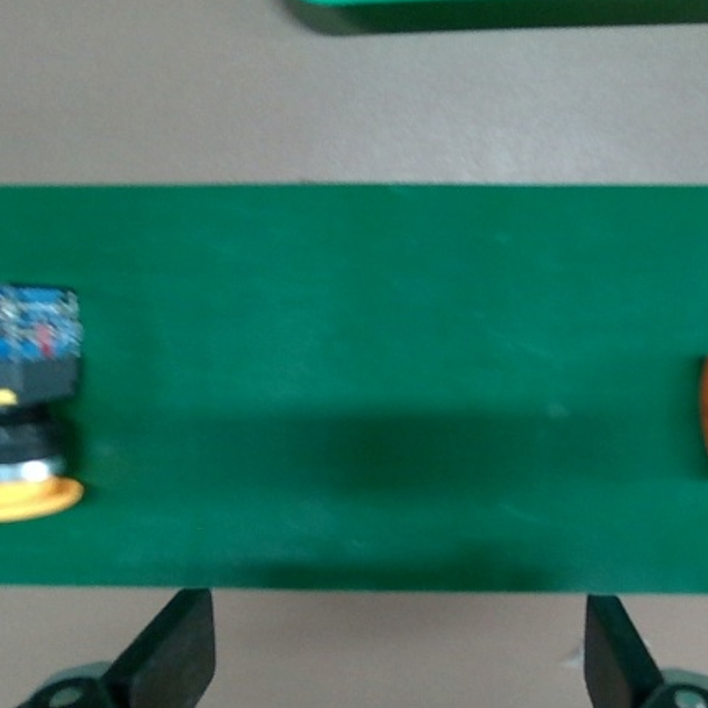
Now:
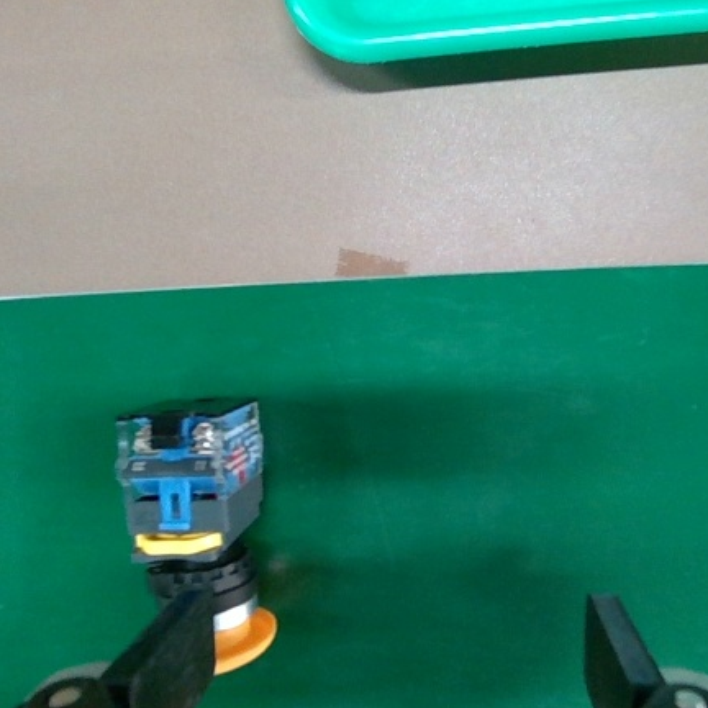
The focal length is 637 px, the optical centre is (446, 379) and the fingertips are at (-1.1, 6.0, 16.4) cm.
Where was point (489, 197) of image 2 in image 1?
[436, 136]
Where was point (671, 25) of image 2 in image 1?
out of view
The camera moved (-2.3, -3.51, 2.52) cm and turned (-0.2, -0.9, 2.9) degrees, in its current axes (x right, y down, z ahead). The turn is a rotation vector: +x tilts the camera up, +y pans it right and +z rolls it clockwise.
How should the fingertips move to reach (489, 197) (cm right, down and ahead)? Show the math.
Same point in image 1: (436, 136)
Lens distortion: small
Corrected for the turn = (436, 136) rotated by (0.2, 0.9, -2.9) degrees = (434, 134)
Parallax in y = 134 − 197 = -63 px
Pixels from centre = 134 − 379 = -245 px
Depth = (focal length × move down − pixels from centre × move ahead) ÷ parallax = (637 × (-3.51) − (-245) × 2.52) ÷ (-63) = (-2235.87 − (-617.4)) ÷ (-63) = -1618.47 ÷ (-63) = 25.7 cm
Right of the camera = (x − centre x) × depth ÷ focal length = (489 − 446) × 25.7 ÷ 637 = 1.7 cm
Down from the camera = (y − centre y) × depth ÷ focal length = (197 − 379) × 25.7 ÷ 637 = -7.3 cm
From the fingertips = (right, down, depth) − fingertips = (1.7, -7.3, 25.7) − (-1.1, 6.0, 16.4) = (2.8, -13.3, 9.3) cm
Would closing now pinch that exact spot? no
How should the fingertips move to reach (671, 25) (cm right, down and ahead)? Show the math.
Same point in image 1: out of view, so can't triangulate
Depth by eye ≈ 22.6 cm
Right of the camera ≈ 8.1 cm
Down from the camera ≈ -12.7 cm
From the fingertips = (right, down, depth) − fingertips = (8.1, -12.7, 22.6) − (-1.1, 6.0, 16.4) = (9.2, -18.7, 6.2) cm
Would closing now pinch that exact spot? no
